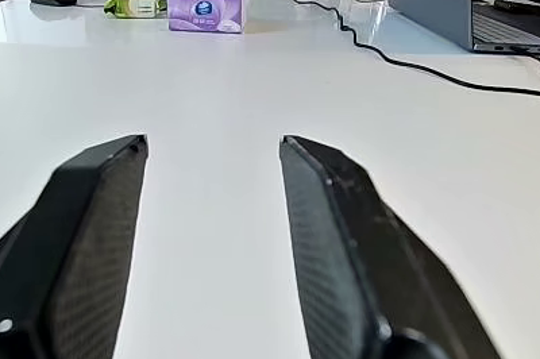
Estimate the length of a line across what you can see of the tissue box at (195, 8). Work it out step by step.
True size ≈ 12.4 cm
Endpoints: (168, 8), (242, 8)
Apparent size = 242 − 168 = 74 px
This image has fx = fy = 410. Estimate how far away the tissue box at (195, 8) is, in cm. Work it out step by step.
Depth = focal length × true size / apparent size = 410 × 12.4 / 74 = 68.7 cm
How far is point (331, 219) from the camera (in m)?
0.065
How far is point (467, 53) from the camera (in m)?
0.582
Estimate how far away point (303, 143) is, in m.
0.088
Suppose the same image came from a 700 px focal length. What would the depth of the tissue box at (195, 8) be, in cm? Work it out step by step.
Depth = focal length × true size / apparent size = 700 × 12.4 / 74 = 117.3 cm
